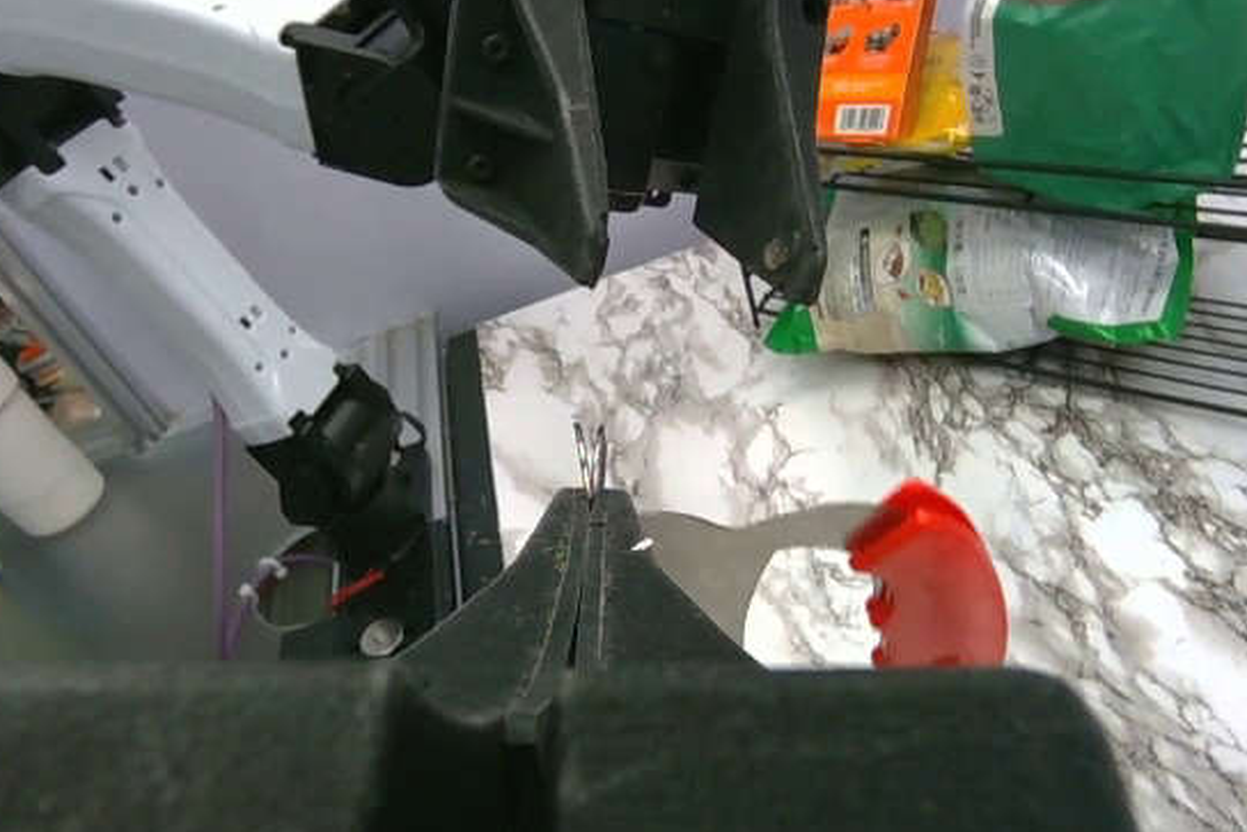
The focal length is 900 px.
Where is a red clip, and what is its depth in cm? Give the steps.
Position in the image: (938, 608)
Edges: (878, 592), (992, 564)
Size in pixels = √((992 - 878)² + (592 - 564)²) = 117 px
Real size ≈ 2.2 cm
Depth = focal length · real size / size in pixels = 900 · 2.2 / 117 = 16.9 cm
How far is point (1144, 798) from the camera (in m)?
0.402
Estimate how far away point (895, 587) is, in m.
0.173
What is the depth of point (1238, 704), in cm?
42.0
